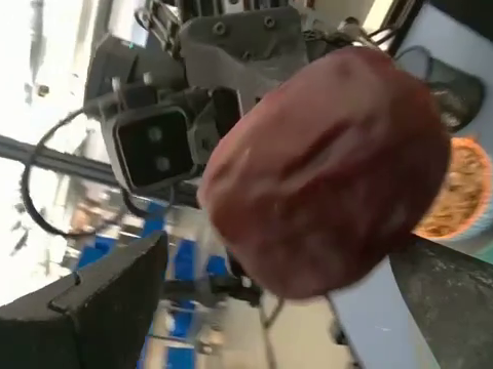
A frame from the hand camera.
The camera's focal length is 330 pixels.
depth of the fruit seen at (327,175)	8.7 centimetres
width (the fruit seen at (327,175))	7.1 centimetres
